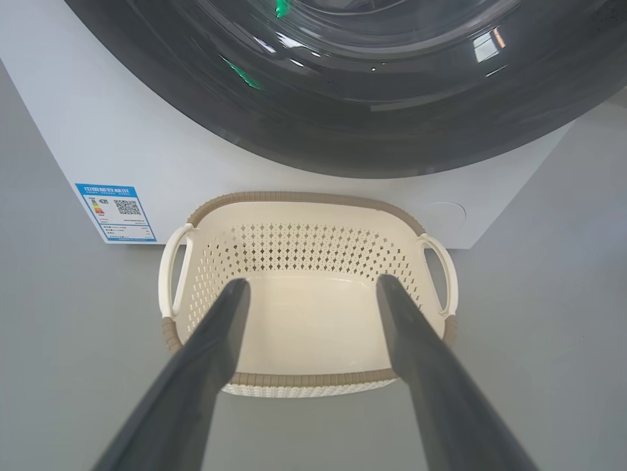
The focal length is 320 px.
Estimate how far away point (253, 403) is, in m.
0.35
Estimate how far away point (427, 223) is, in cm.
45.6
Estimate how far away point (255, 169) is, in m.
0.36
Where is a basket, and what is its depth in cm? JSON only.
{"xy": [309, 244], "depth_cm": 44.0}
